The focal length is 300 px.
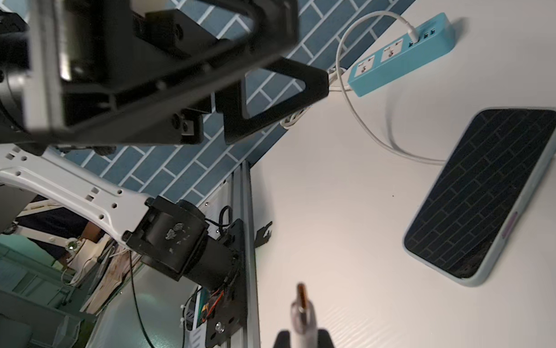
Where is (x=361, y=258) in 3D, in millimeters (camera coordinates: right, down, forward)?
(86, 80, 307)

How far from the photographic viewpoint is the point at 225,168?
0.725 m

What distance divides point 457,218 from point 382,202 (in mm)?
95

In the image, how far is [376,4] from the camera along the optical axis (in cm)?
58.5

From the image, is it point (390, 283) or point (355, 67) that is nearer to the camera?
point (390, 283)

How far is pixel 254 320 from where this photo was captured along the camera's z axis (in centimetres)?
37.7

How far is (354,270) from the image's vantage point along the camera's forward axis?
0.997 ft

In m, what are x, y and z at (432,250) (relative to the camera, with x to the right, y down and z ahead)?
(0.126, 0.057, 0.241)

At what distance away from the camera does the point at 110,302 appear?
82.7cm

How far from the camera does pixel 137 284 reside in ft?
2.475

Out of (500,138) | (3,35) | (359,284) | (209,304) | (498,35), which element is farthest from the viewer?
(209,304)

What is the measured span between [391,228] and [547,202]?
0.125 metres

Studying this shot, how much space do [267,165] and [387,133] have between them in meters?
0.277

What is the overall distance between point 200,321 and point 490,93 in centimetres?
45.7

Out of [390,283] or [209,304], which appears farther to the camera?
[209,304]

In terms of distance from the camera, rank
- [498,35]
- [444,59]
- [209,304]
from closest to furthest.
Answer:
1. [498,35]
2. [444,59]
3. [209,304]

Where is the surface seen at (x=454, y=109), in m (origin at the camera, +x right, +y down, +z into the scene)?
(0.198, -0.067, 0.327)

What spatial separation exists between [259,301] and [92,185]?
0.244 meters

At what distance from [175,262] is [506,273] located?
1.136 ft

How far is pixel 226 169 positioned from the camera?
2.382 feet

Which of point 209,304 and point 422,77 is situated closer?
point 422,77

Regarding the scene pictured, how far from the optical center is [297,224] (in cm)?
42.3

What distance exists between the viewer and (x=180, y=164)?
2.322ft
